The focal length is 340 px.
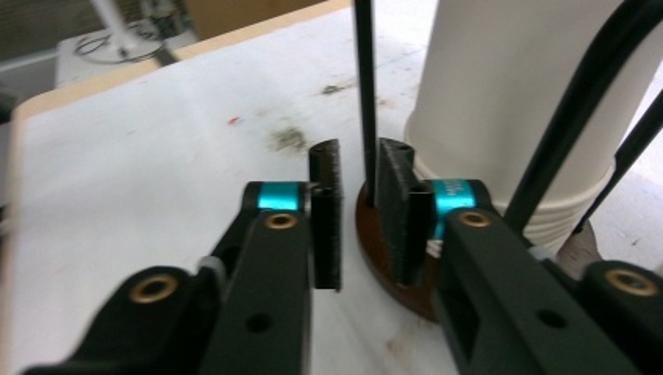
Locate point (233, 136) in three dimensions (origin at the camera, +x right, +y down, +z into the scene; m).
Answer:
(-0.069, -0.036, 0.241)

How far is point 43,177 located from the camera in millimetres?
230

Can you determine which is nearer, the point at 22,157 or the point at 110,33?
the point at 22,157

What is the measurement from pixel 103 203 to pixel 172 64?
0.179 metres

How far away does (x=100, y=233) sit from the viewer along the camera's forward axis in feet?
0.626

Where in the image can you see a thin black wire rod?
[363,80]

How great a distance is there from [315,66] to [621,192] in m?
0.234

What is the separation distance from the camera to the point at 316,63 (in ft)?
0.999

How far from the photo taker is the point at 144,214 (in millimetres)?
197

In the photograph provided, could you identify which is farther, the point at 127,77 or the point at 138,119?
the point at 127,77

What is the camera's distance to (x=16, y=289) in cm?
17.0

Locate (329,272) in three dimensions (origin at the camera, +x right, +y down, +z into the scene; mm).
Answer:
(-1, 22, 89)

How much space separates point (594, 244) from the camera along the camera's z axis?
15.4 centimetres

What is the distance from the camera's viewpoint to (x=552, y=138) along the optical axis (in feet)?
0.236

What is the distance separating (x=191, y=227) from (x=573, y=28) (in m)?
0.182

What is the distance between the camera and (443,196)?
7.9 cm

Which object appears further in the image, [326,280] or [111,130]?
[111,130]
